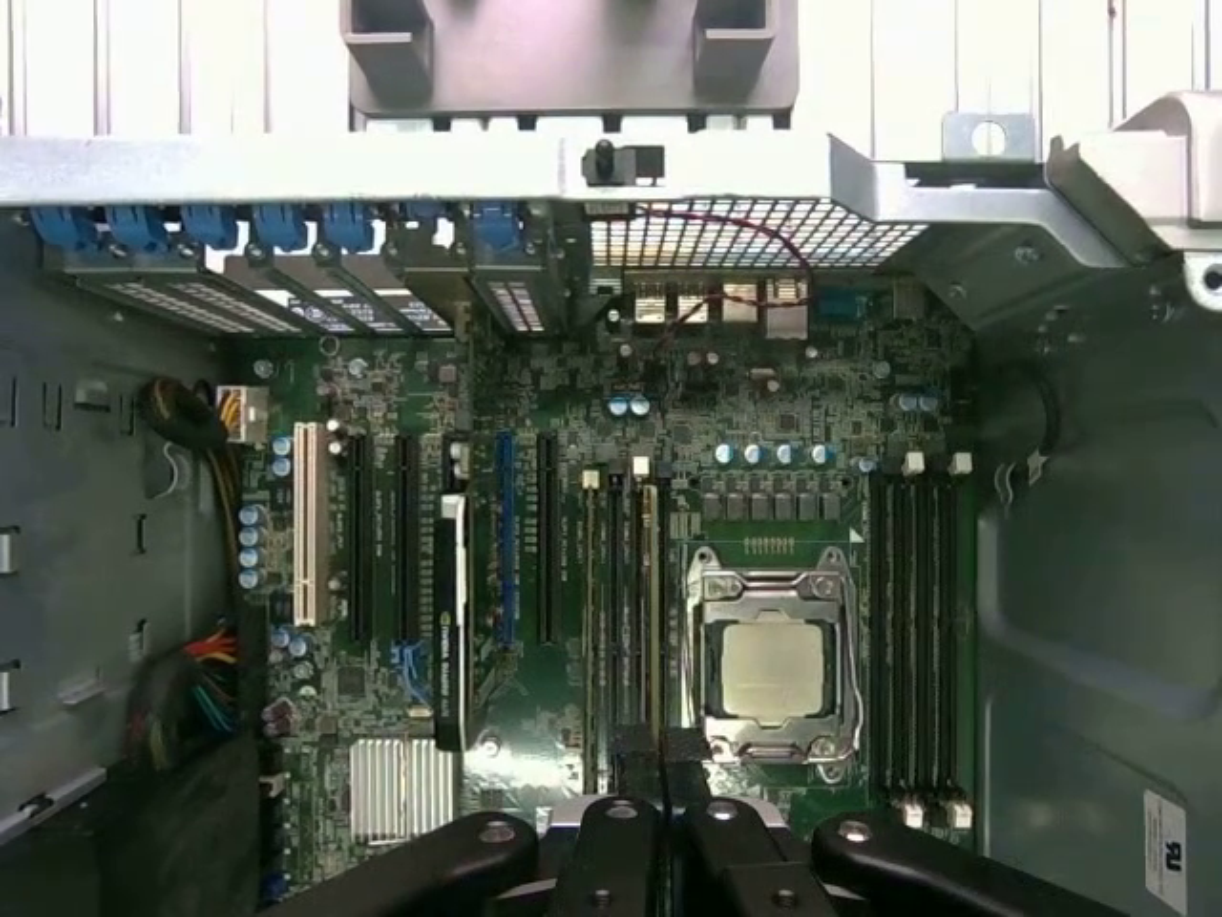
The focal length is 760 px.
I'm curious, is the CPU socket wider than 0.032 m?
Yes

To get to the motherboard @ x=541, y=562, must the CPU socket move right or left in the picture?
Left

